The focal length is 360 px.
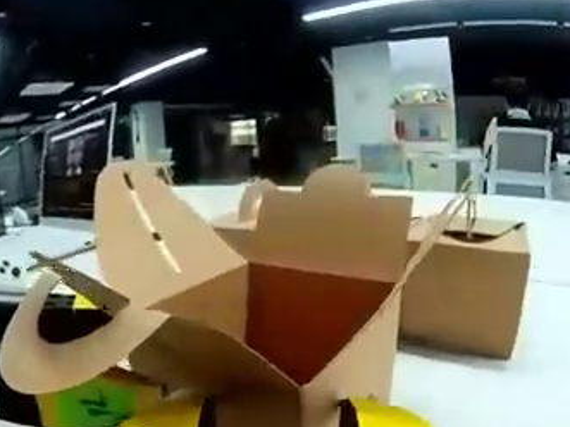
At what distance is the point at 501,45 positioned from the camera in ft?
11.948

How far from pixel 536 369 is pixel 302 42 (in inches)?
193.51

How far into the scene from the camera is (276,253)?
21.6cm

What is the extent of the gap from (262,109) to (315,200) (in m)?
4.768

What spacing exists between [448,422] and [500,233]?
13.8cm

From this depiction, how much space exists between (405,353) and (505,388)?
81 mm

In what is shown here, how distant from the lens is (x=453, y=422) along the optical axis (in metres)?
0.166

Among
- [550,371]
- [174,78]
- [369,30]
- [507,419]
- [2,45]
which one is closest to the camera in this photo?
[507,419]

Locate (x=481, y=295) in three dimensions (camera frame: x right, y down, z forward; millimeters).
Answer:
(136, 55, 220)

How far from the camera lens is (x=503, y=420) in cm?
15.6

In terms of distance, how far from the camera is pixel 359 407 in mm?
98

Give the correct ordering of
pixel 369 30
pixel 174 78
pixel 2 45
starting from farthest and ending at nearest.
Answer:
pixel 174 78 > pixel 369 30 > pixel 2 45

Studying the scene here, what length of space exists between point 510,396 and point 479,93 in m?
4.565

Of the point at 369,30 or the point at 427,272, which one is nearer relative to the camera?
the point at 427,272

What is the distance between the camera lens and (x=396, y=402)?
0.193 meters

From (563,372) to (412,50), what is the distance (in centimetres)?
415.9

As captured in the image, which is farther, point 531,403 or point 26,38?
point 26,38

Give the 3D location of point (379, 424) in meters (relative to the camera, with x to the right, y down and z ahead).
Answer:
(0.027, 0.058, 0.087)

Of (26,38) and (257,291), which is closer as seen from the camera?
(257,291)

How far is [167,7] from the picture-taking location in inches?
131.79

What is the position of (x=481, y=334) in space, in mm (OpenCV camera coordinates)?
(142, 85, 223)

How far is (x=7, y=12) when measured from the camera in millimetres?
2428

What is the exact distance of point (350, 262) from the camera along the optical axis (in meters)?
0.195
